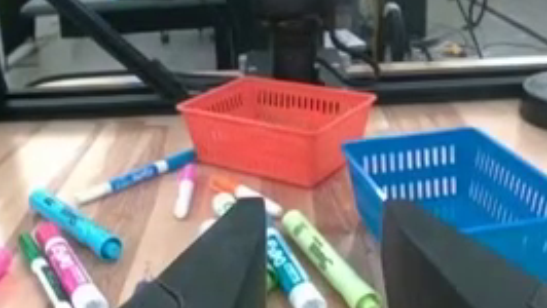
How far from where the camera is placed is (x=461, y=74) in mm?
808

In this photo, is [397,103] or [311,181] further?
[397,103]

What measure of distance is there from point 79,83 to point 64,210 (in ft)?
1.319

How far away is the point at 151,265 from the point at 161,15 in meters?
0.757

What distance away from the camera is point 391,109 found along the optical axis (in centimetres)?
74.7

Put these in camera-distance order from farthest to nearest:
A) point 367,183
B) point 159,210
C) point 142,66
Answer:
point 142,66
point 159,210
point 367,183

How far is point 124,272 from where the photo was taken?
46.4 cm

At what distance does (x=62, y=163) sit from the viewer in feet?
2.123

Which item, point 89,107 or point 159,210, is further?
point 89,107

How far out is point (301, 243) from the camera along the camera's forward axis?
1.538 feet

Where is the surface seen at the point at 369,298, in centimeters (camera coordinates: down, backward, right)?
(8.4, -40.1, 5.6)

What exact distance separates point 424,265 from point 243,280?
2.4 cm

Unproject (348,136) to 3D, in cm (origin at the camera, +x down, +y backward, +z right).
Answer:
(-1.6, -57.9, 6.4)

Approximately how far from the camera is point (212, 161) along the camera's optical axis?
2.027 ft

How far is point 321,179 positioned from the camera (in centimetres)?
57.2

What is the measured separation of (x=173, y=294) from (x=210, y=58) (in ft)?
3.807

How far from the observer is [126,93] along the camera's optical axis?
0.799m

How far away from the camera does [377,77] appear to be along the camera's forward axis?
80.9cm

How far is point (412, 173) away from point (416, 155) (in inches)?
0.58

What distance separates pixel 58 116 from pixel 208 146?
0.255m

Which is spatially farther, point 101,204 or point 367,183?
point 101,204

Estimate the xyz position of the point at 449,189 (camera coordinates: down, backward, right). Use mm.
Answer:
(28, -534, 139)

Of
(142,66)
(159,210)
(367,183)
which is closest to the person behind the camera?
(367,183)
